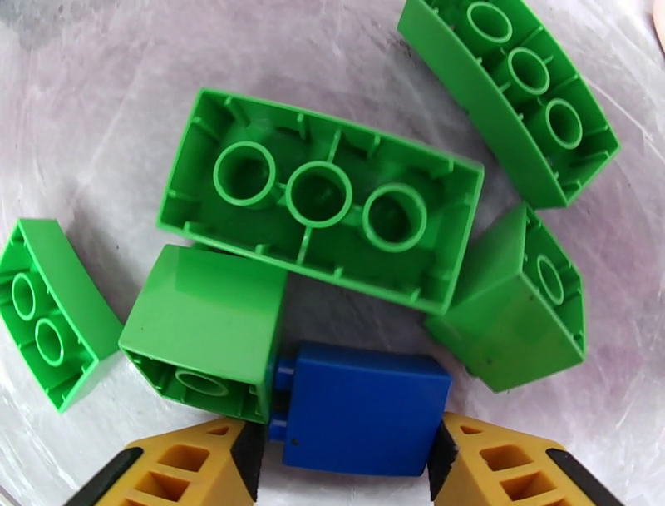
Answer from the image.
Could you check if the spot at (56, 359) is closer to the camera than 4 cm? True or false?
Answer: false
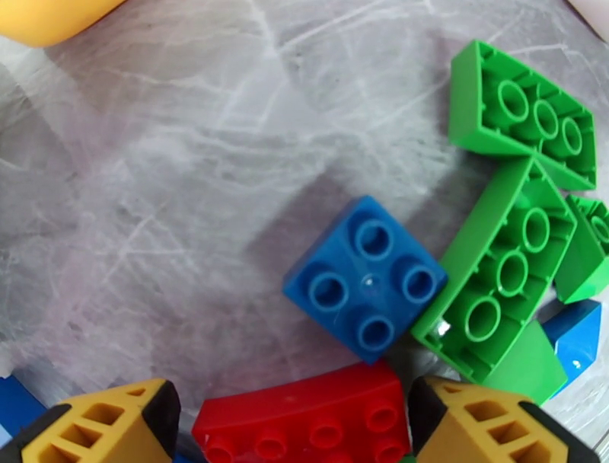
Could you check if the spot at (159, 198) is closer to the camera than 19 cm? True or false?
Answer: true
